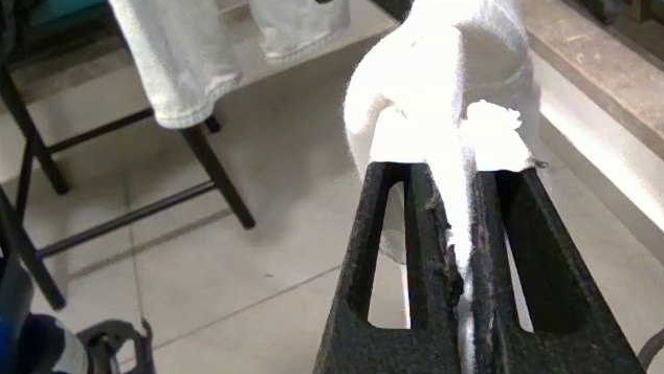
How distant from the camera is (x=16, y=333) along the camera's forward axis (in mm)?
515

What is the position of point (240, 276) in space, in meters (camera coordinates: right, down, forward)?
(-0.170, 0.167, 1.313)

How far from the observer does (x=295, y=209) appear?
141.3 cm

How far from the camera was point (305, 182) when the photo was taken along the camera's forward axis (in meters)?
1.47

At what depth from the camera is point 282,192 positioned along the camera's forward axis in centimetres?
146.5

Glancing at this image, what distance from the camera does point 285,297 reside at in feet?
4.06

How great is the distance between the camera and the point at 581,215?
119.0 cm

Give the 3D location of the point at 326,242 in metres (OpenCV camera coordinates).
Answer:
(-0.008, 0.105, 1.318)

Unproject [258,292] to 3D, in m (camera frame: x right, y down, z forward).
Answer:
(-0.132, 0.192, 1.272)

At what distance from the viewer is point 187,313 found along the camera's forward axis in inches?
50.41

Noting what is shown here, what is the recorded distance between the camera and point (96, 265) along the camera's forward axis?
145.4 centimetres

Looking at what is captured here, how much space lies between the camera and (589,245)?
3.758ft

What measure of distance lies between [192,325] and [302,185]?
14.73 inches
